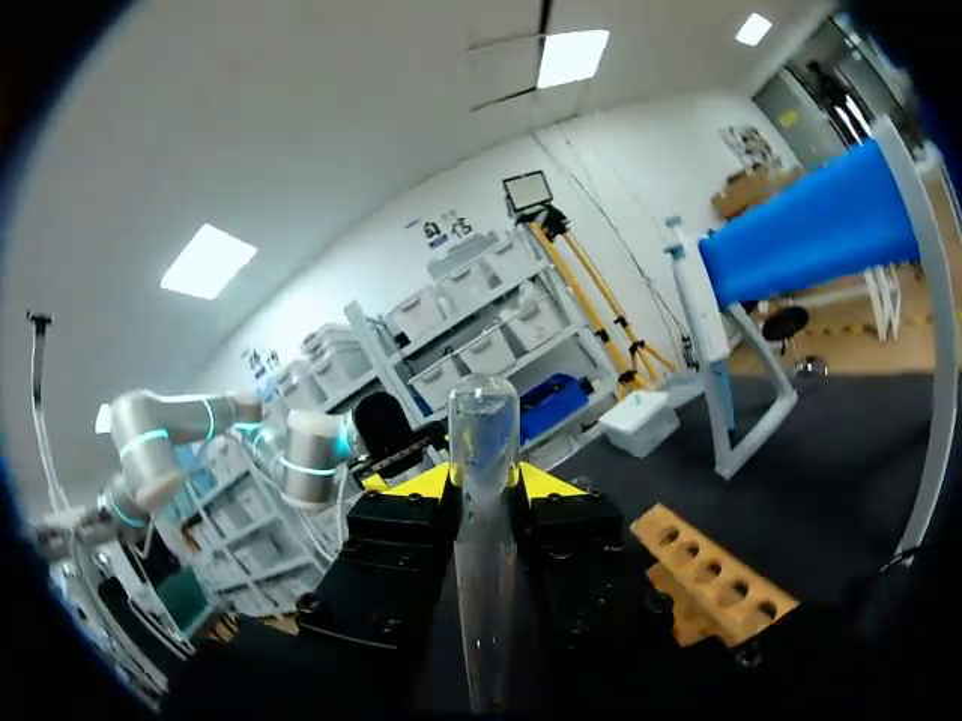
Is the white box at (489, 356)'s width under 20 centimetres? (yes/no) No.
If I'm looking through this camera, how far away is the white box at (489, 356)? That's 174 centimetres.
